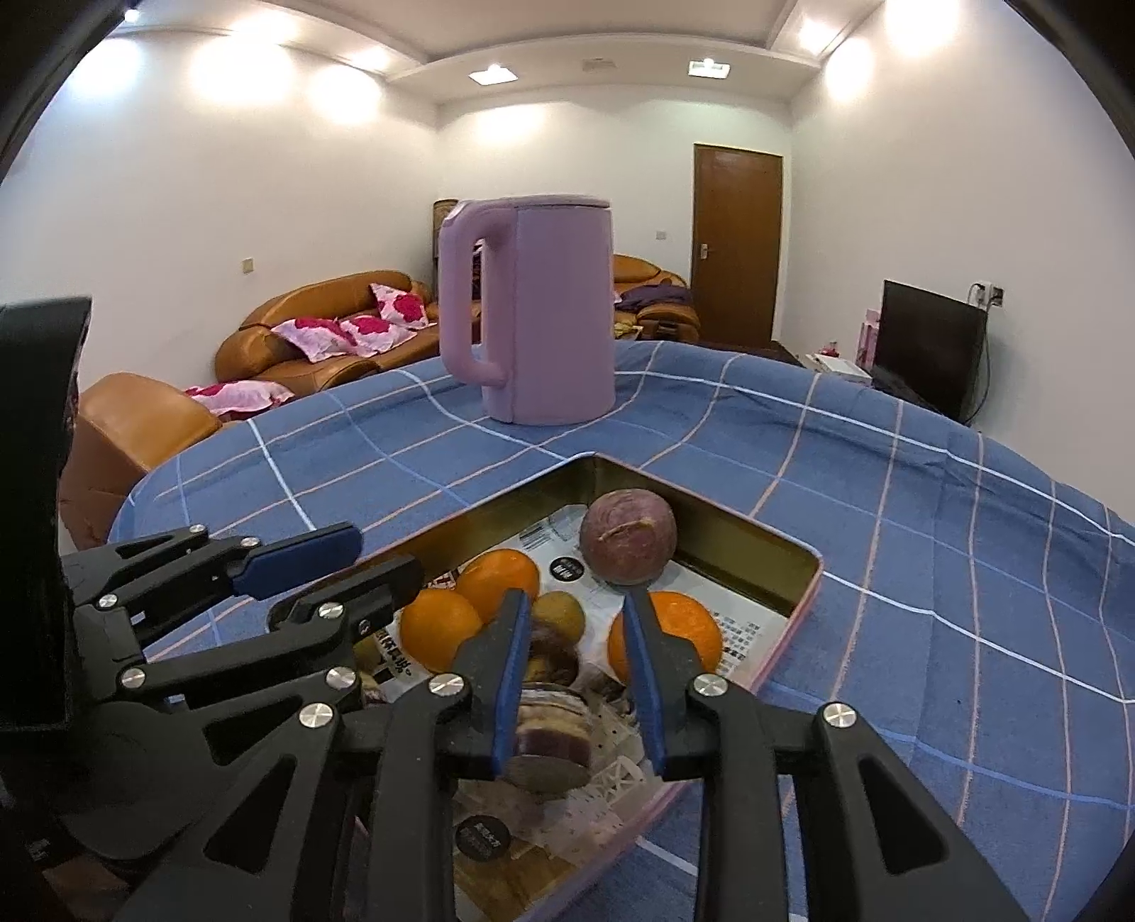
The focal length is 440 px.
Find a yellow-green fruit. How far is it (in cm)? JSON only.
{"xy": [557, 609], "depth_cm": 17.8}
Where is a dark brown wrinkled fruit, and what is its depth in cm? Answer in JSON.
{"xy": [628, 532], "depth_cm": 19.6}
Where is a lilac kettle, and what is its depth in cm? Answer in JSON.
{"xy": [545, 366], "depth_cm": 37.9}
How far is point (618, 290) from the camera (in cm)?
335.5
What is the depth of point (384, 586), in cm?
12.9
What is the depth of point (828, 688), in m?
0.16
